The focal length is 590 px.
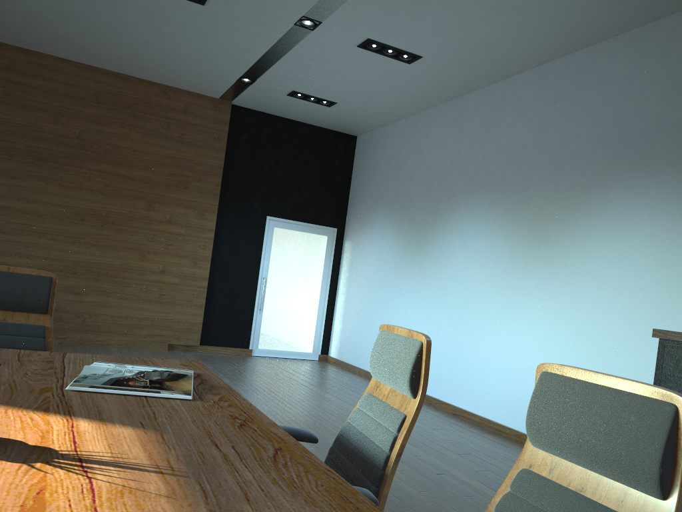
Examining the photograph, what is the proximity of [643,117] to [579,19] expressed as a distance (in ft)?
3.24

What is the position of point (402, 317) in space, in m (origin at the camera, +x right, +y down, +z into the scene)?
(0.81, 0.45, 7.73)

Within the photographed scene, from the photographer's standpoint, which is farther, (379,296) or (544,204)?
(379,296)

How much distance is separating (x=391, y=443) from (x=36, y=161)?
7.39 meters

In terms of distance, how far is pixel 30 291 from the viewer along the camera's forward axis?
282cm

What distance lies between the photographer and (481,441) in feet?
17.8

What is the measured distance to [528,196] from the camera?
588cm

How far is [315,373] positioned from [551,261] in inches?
151

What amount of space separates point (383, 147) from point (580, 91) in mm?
3726

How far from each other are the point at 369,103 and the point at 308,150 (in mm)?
1704

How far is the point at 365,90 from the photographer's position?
739 centimetres

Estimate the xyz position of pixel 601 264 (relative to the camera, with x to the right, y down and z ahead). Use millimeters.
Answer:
(2200, -160, 4991)

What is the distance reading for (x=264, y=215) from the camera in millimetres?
9069

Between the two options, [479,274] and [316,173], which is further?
[316,173]

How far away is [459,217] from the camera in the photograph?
687 cm

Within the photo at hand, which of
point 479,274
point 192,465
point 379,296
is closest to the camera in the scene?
point 192,465

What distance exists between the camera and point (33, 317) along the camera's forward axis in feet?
9.35

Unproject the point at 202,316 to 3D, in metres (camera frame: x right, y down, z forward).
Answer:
(-2.03, 0.48, 8.64)

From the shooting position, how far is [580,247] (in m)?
5.21

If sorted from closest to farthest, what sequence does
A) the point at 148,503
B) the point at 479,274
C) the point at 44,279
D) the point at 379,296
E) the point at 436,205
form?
the point at 148,503 → the point at 44,279 → the point at 479,274 → the point at 436,205 → the point at 379,296

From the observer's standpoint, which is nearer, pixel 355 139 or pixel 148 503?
pixel 148 503

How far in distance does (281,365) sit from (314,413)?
2.87m

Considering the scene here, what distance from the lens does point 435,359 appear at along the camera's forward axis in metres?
6.96
